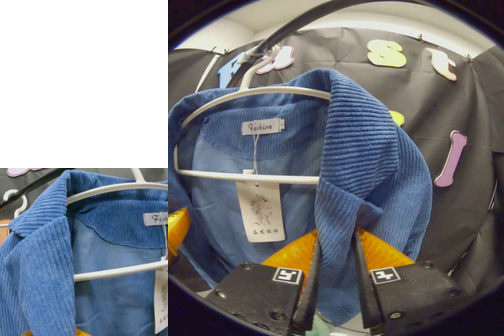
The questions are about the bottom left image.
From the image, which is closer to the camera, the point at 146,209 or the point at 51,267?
the point at 51,267

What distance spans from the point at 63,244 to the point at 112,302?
9.0 cm

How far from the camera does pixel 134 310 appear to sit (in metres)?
0.151

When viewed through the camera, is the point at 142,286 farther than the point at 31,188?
No

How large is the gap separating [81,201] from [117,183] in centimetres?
4.7

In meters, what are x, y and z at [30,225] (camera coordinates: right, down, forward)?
(-0.039, -0.022, 0.110)

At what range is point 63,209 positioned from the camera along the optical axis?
11.2 centimetres

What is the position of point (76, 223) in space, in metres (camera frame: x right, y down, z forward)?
(-0.006, -0.033, 0.157)

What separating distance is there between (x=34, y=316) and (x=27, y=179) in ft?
2.247

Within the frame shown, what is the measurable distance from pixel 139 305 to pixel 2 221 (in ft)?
2.039

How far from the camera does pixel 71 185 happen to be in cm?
13.6

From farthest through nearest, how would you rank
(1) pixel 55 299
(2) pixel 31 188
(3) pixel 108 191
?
(2) pixel 31 188 > (3) pixel 108 191 > (1) pixel 55 299

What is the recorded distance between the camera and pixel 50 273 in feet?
0.332

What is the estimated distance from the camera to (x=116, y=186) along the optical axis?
144 millimetres

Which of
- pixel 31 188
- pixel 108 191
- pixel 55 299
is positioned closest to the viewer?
pixel 55 299

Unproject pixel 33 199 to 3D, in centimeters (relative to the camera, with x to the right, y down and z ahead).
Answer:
(-20.1, -25.2, 60.2)

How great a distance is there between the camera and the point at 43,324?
0.094m

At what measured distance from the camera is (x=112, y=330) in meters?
0.148

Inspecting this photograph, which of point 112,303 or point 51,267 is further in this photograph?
point 112,303

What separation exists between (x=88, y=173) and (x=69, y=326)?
0.154m

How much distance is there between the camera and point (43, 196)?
0.118 meters

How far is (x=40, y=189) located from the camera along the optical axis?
0.602 meters

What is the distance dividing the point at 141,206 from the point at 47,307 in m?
0.144
